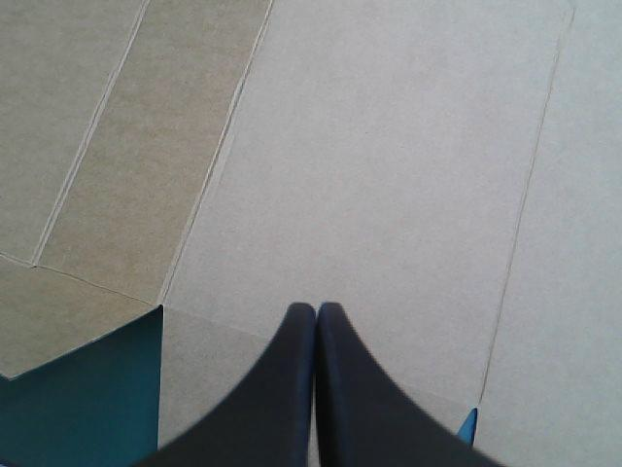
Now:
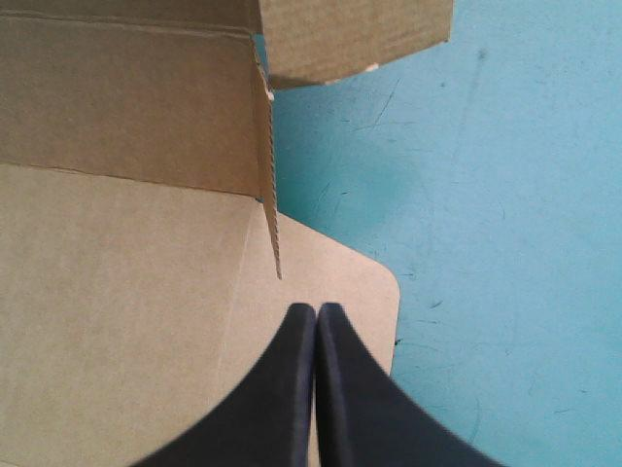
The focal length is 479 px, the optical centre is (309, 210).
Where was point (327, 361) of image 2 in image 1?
on the gripper
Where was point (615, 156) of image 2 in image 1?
out of view
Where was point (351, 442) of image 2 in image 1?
on the gripper
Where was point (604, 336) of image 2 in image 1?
out of view
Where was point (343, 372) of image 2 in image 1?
on the gripper
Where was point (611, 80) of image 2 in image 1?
out of view
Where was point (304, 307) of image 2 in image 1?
on the gripper
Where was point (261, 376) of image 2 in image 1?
on the gripper
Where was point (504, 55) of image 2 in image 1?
out of view
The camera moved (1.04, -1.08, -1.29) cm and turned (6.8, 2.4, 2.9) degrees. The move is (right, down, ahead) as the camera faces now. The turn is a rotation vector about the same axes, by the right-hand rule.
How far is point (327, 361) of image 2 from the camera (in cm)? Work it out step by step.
Match in image 1: it moves with the camera, so can't triangulate
Depth by eye ≈ 9.1 cm
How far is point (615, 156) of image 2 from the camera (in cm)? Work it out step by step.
Match in image 1: out of view, so can't triangulate
Depth by eye ≈ 31.3 cm
